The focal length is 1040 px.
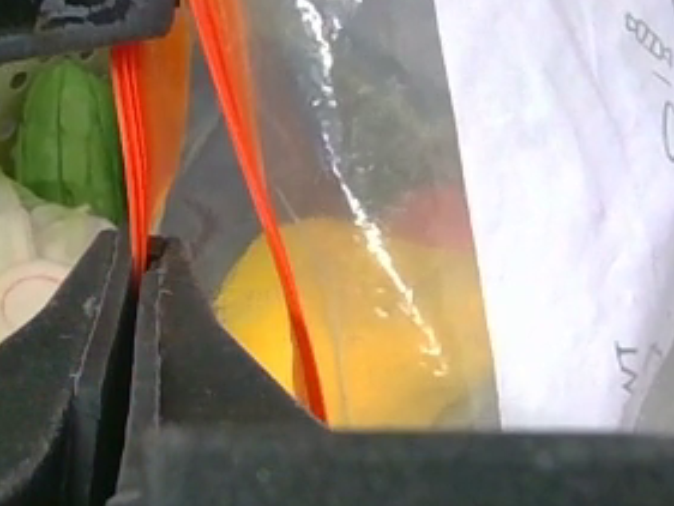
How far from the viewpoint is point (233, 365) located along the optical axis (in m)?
0.096

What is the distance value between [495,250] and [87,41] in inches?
2.25

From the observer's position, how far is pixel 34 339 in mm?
101

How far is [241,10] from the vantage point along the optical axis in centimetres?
13.1

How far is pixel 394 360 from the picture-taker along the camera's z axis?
129 mm

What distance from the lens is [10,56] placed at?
124 millimetres

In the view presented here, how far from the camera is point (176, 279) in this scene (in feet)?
0.400

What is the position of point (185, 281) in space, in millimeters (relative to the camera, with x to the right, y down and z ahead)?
(-18, 3, 121)

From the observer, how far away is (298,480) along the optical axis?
3.3cm

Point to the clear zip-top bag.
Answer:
[562,87]

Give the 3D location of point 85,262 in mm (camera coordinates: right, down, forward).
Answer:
(-32, 1, 130)

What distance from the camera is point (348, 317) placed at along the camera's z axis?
12.8 cm

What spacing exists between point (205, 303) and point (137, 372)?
0.021m

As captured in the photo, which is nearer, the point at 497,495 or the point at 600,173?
the point at 497,495

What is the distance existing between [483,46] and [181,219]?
46 millimetres

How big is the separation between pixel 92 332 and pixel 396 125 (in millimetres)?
49

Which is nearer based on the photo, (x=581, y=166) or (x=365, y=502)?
(x=365, y=502)
